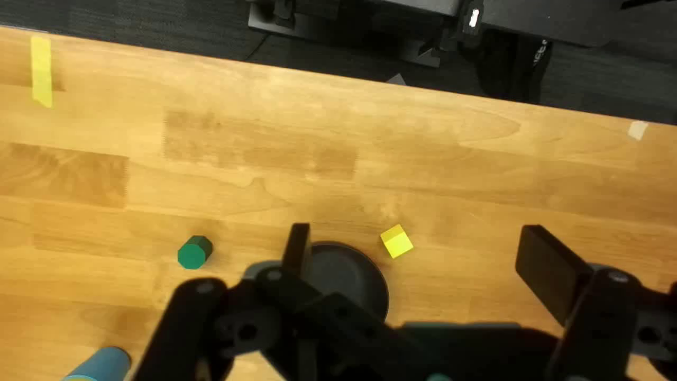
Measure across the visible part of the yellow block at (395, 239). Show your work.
Real size ≈ 3.9 cm
Endpoints: (389, 229), (403, 253)
Size in pixels = sqrt((403 - 389)^2 + (253 - 229)^2) = 28 px
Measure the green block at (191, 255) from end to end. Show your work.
Real size ≈ 5.0 cm
Endpoints: (182, 265), (208, 239)
Size in pixels = sqrt((208 - 182)^2 + (265 - 239)^2) = 37 px
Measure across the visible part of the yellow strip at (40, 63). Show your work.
Real size ≈ 8.6 cm
Endpoints: (40, 37), (42, 104)
Size in pixels = sqrt((42 - 40)^2 + (104 - 37)^2) = 67 px
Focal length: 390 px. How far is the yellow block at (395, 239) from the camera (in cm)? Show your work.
Distance from the camera = focal length * real size / size in pixels = 390 * 3.9 / 28 = 54.3 cm
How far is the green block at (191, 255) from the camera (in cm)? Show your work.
Distance from the camera = focal length * real size / size in pixels = 390 * 5.0 / 37 = 52.7 cm
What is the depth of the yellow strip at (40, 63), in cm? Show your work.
Distance from the camera = focal length * real size / size in pixels = 390 * 8.6 / 67 = 50.1 cm
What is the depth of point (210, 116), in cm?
53.9
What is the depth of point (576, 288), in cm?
12.3
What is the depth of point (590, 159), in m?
0.57
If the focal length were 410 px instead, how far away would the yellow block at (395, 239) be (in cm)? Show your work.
Distance from the camera = focal length * real size / size in pixels = 410 * 3.9 / 28 = 57.1 cm
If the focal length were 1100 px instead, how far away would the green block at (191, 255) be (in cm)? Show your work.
Distance from the camera = focal length * real size / size in pixels = 1100 * 5.0 / 37 = 148.6 cm
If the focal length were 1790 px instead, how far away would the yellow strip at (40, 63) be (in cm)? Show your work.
Distance from the camera = focal length * real size / size in pixels = 1790 * 8.6 / 67 = 229.8 cm
